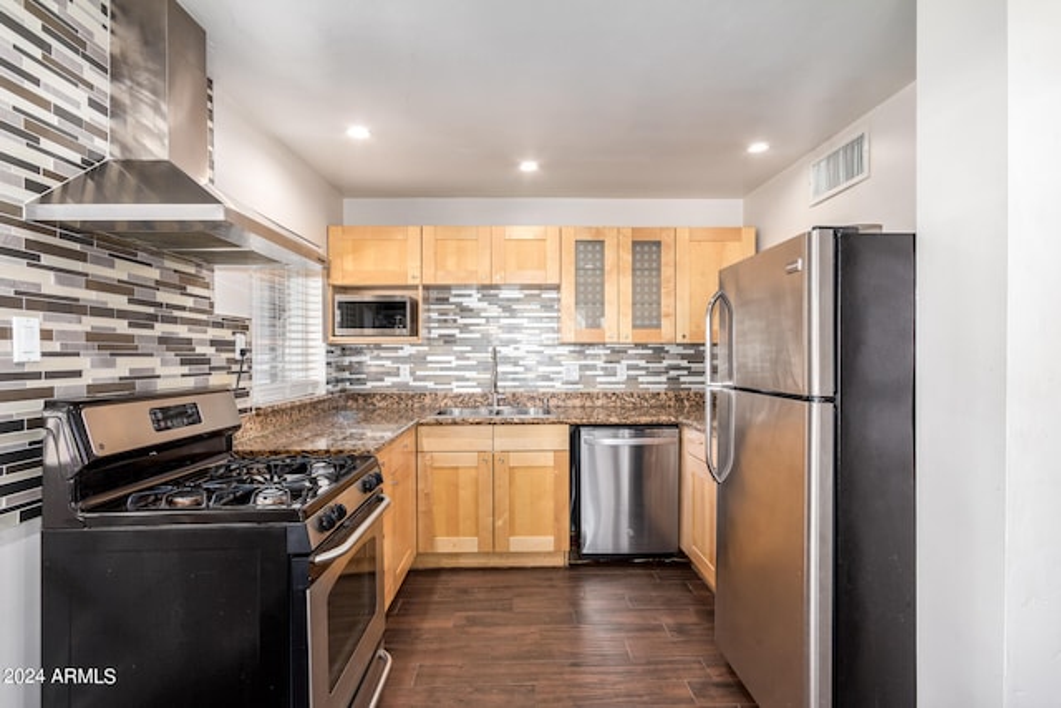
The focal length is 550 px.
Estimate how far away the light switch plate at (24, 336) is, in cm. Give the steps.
Endpoints: (26, 316), (26, 362)
Actual size ≈ 11.6 cm
Apparent size = 362 − 316 = 46 px
Depth = focal length × actual size / apparent size = 550 × 11.6 / 46 = 138.7 cm
